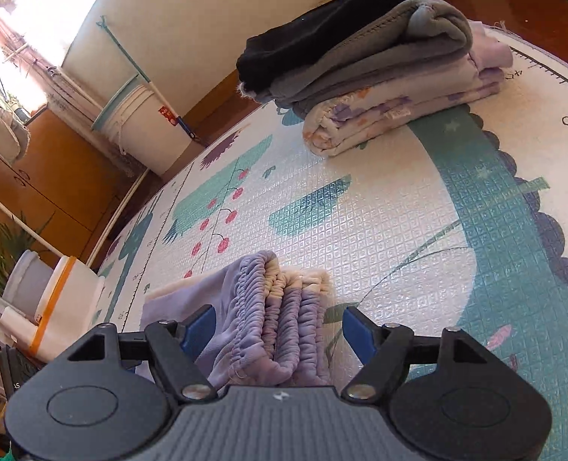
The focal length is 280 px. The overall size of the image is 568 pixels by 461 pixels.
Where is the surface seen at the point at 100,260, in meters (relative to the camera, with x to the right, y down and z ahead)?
(-0.909, 0.141, 1.166)

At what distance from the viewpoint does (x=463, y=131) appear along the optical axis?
0.675 feet

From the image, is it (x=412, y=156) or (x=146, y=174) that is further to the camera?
(x=146, y=174)

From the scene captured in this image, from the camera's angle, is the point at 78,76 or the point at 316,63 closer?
the point at 316,63

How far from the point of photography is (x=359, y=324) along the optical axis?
0.104 m

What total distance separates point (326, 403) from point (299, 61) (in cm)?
29.6

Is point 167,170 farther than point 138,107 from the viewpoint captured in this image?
Yes

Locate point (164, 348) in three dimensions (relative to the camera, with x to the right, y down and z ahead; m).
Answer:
(-0.035, 0.035, 0.072)

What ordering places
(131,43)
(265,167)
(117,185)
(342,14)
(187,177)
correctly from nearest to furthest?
(342,14), (265,167), (187,177), (131,43), (117,185)

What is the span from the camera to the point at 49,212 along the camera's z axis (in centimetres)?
120.1

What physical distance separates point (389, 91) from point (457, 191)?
12.3 centimetres

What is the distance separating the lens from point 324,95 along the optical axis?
0.899 feet

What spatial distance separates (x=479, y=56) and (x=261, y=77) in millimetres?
228

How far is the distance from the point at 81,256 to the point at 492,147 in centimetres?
177.0

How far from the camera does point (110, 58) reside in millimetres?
1117

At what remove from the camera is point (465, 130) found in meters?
0.204

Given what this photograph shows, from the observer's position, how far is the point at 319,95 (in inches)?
10.95

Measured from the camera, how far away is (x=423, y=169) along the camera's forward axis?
0.710 feet

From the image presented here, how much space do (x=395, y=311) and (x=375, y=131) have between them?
0.657ft

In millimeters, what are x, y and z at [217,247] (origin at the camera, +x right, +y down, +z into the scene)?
(-93, 23, 382)

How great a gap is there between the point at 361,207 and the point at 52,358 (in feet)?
3.064

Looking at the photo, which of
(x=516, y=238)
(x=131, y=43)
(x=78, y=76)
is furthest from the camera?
(x=78, y=76)

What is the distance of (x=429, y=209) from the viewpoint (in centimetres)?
19.1
